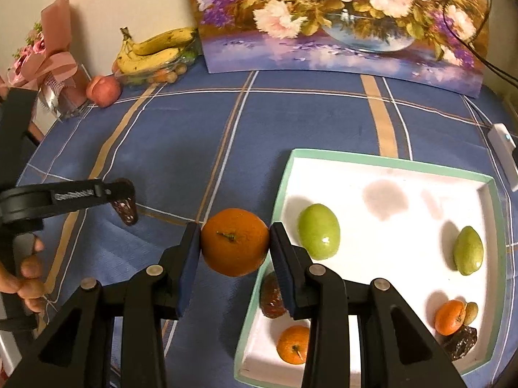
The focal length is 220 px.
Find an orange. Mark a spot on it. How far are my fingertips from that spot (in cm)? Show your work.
Where the fingertips would meet: at (234, 232), depth: about 12.9 cm
Orange: at (234, 240), depth: about 10.9 cm
Ahead = object depth - fingertip depth = 10.9 - 12.9 = -2.0 cm
Right of the fingertips: about 0.0 cm
Down from the fingertips: about -0.2 cm
Total distance = sqrt(ahead^2 + right^2 + down^2) = sqrt((-2.0)^2 + 0.0^2 + (-0.2)^2) = 2.0 cm
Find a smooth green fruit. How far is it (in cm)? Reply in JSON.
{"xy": [319, 230], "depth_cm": 17.0}
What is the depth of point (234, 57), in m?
0.382
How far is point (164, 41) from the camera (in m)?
0.394
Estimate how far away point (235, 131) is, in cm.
30.5
